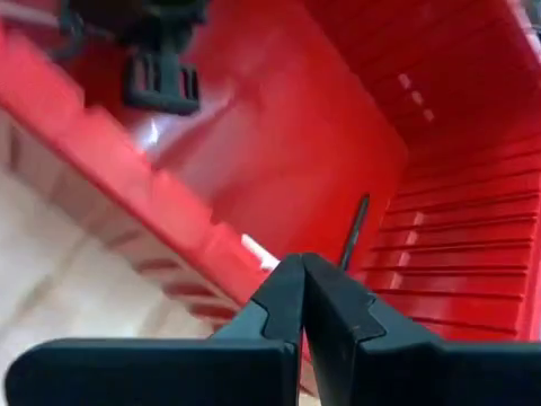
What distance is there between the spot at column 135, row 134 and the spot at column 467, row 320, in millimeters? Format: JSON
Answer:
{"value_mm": 340}
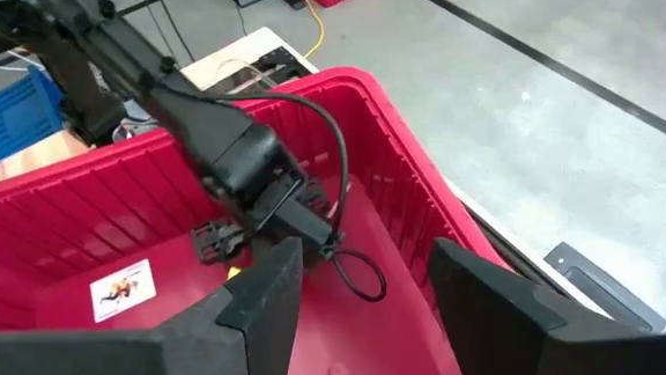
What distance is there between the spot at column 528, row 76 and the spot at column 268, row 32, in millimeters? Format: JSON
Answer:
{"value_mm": 1507}
